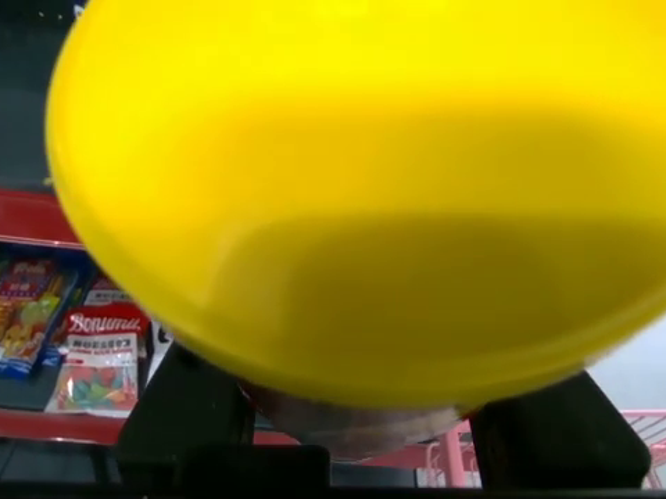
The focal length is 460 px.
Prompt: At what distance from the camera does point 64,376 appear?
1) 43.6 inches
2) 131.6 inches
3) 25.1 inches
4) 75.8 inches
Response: 3

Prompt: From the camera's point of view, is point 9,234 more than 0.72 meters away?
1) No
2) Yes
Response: 1

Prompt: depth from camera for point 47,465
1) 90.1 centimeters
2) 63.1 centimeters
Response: 1

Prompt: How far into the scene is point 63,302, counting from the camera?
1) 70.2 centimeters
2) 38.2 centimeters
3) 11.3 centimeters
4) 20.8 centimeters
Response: 1

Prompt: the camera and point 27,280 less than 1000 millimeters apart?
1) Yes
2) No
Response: 1

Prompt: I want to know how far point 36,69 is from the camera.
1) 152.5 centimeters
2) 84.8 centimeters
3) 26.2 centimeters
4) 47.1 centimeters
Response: 4

